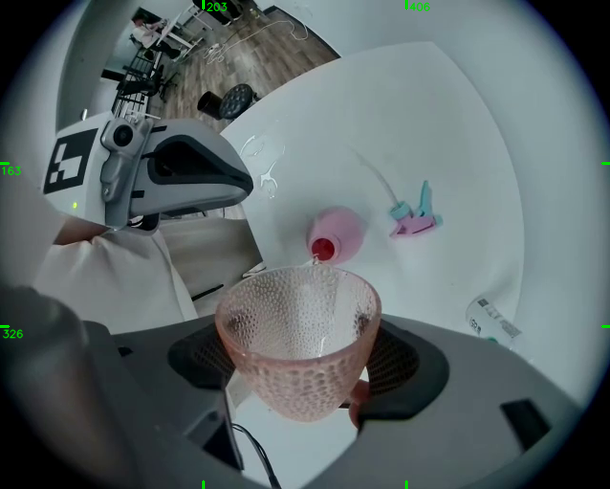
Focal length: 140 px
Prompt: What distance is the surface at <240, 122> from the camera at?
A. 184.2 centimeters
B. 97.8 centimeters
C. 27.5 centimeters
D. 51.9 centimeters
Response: C

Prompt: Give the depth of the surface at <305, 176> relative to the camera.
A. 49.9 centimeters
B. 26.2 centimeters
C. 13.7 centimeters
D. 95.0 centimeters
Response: B

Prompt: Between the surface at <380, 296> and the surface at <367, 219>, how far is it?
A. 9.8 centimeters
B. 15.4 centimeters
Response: B

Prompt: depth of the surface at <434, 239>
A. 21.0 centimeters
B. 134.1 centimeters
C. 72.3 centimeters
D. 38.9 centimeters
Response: A

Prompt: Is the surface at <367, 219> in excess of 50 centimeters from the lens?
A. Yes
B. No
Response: B

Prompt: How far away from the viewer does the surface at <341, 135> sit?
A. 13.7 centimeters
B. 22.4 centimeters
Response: B

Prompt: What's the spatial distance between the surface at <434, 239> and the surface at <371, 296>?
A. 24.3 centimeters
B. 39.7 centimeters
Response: A

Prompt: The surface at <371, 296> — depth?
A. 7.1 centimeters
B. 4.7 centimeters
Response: A

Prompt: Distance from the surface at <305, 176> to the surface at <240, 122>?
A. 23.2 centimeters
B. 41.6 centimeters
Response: A

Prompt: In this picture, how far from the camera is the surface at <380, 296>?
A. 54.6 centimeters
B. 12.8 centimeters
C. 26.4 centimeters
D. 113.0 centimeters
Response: C

